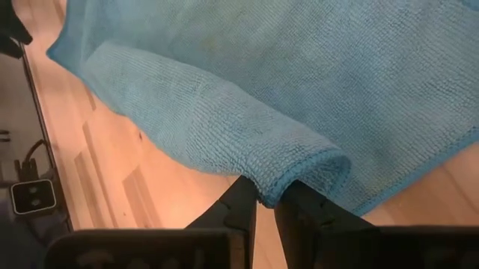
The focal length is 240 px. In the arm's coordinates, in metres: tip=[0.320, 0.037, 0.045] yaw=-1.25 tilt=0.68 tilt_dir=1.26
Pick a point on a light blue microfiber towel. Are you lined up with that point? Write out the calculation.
Light blue microfiber towel: pixel (281, 90)
Where the gripper would land if it went straight down: (306, 166)
Offset right in the image ≈ -0.016 m
Offset up in the image ≈ 0.051 m
Image right, in the arm's axes = (cos(yaw), sin(yaw)) = (cos(-1.25), sin(-1.25)) = (0.315, -0.949)
Image up, in the arm's axes = (-sin(yaw), cos(yaw)) = (0.949, 0.315)
Move = offset right × image right + offset up × image up = -0.016 × (0.315, -0.949) + 0.051 × (0.949, 0.315) = (0.043, 0.031) m
New position = tip + move = (0.320, 0.037) + (0.043, 0.031) = (0.363, 0.068) m
Distance to move = √(0.043² + 0.031²) = 0.053 m
Lined up (within 0.02 m)? 0.053 ≥ 0.02, so no
